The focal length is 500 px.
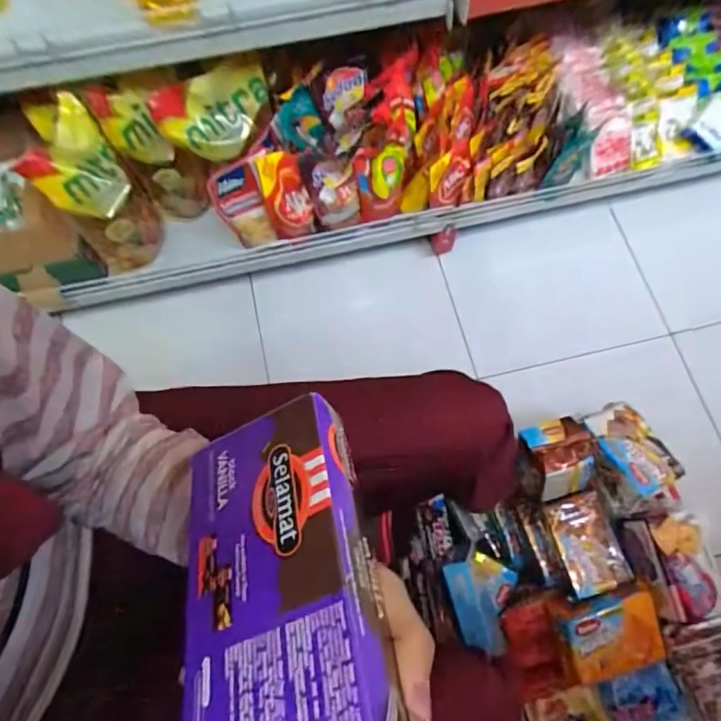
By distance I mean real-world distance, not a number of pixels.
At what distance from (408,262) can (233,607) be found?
90.3cm

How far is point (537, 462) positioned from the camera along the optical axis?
0.656m

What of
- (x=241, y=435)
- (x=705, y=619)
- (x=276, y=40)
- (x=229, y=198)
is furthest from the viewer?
(x=229, y=198)

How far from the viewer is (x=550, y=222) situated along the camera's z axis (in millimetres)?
1062

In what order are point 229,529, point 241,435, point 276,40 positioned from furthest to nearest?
1. point 276,40
2. point 241,435
3. point 229,529

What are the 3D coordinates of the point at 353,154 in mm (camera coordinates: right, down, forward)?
(-10, -320, 786)

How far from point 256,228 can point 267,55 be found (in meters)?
0.272

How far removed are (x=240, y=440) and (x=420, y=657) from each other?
0.139 meters

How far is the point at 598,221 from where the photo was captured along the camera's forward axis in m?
1.001

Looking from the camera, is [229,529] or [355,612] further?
[229,529]

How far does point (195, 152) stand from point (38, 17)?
0.813 ft

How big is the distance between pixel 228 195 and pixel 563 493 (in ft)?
2.191

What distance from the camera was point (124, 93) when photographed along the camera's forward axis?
0.724m

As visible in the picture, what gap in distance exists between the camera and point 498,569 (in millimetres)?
695

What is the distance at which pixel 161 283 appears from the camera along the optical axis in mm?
934

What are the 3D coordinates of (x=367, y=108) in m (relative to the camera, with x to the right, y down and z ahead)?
(0.011, -0.408, 0.816)

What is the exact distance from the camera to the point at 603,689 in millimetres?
655

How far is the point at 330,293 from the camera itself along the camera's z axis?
1062mm

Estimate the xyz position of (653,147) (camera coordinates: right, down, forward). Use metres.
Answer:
(0.544, -0.395, 0.934)

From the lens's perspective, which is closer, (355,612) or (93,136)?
(355,612)

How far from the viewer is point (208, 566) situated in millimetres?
237

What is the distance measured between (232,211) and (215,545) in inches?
27.50

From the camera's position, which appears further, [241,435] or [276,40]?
[276,40]
